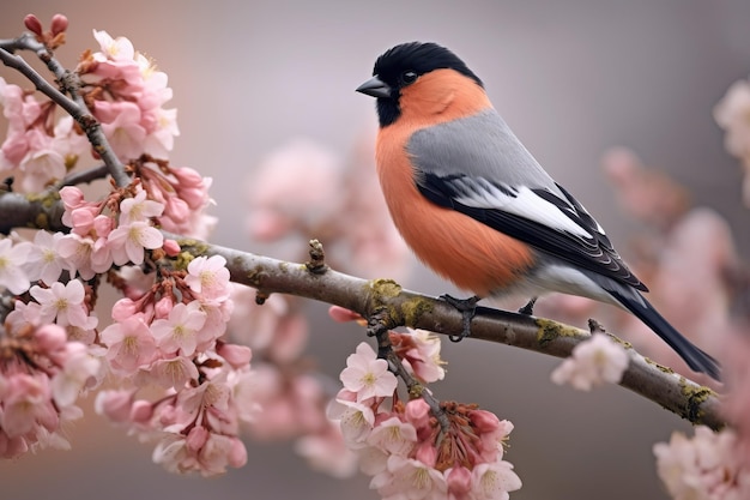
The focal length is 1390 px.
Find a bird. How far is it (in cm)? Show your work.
Position in the image: (489, 197)
Opposite edges: (370, 78), (715, 377)
Size in pixels = sqrt((715 - 370)**2 + (377 - 78)**2) = 457 px
Actual size ~ 14.8 cm
Depth = focal length * actual size / size in pixels = 1390 * 14.8 / 457 = 45.0 cm
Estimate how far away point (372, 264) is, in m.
0.519
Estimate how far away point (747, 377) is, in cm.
34.0
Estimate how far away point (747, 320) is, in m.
0.349
